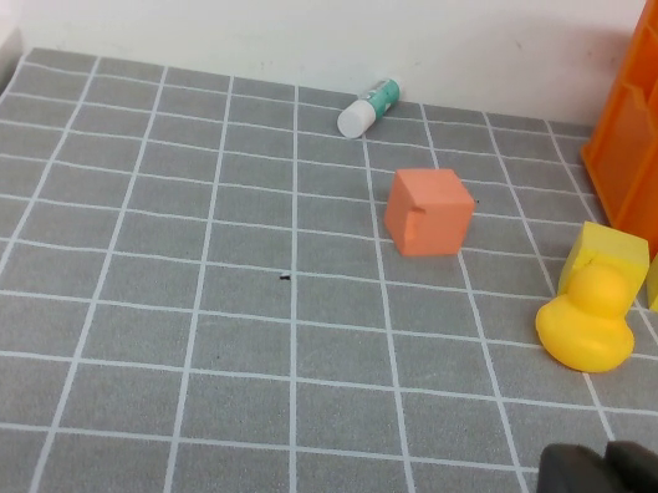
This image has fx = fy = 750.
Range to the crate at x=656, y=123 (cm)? 44.8 centimeters
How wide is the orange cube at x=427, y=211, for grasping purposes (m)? 0.052 meters
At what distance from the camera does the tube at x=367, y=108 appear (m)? 0.537 meters
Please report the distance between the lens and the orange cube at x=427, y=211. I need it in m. 0.422 meters
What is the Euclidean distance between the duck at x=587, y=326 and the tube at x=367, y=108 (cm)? 23.9 centimeters
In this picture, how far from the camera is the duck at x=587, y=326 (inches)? 14.9 inches
